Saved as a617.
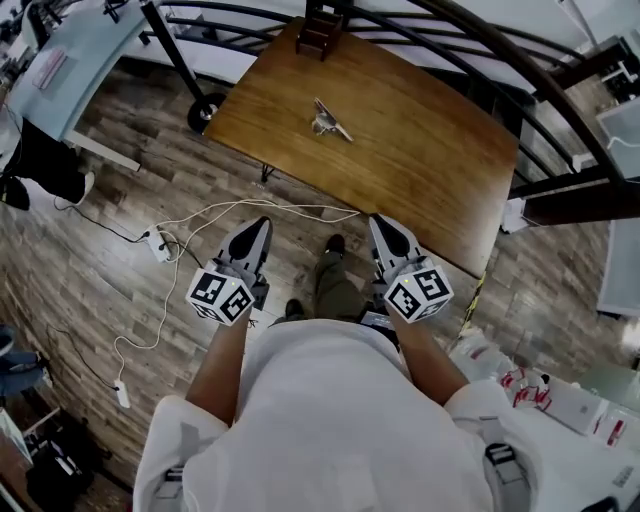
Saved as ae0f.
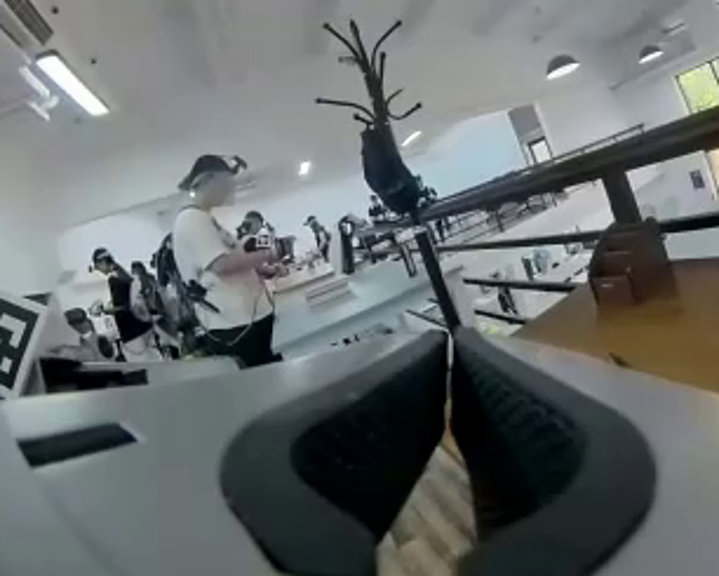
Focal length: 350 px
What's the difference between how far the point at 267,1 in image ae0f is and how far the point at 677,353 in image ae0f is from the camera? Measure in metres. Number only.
2.67

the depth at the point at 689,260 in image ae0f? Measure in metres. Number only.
0.55

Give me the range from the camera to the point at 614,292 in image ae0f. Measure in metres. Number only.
0.58

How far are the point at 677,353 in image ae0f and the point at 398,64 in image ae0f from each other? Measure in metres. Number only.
5.48

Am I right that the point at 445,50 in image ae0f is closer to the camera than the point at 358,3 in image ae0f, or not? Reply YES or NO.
NO

